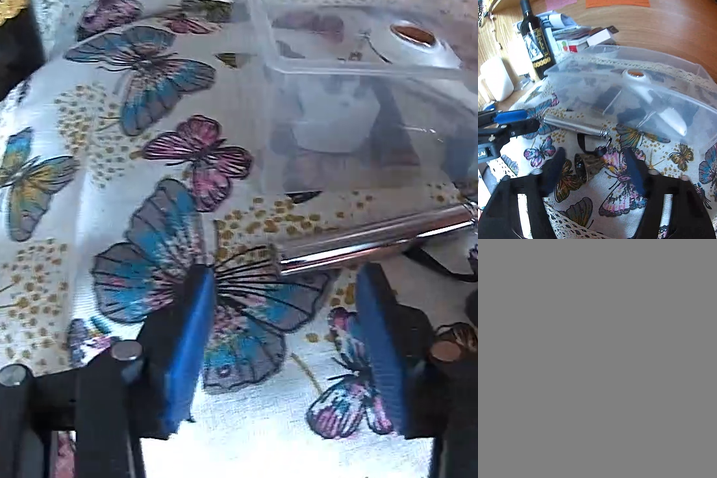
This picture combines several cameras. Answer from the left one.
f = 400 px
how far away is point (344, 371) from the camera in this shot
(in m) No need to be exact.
Point (344, 371) has a depth from the camera of 0.14 metres.
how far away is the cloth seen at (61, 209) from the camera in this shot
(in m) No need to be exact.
The cloth seen at (61, 209) has a depth from the camera of 0.16 metres.
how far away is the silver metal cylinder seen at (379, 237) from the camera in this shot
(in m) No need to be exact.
The silver metal cylinder seen at (379, 237) has a depth from the camera of 0.16 metres.
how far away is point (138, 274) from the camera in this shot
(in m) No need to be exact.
Point (138, 274) has a depth from the camera of 0.15 metres.
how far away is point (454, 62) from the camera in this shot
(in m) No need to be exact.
Point (454, 62) has a depth from the camera of 0.21 metres.
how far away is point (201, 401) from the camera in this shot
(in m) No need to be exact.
Point (201, 401) has a depth from the camera of 0.13 metres.
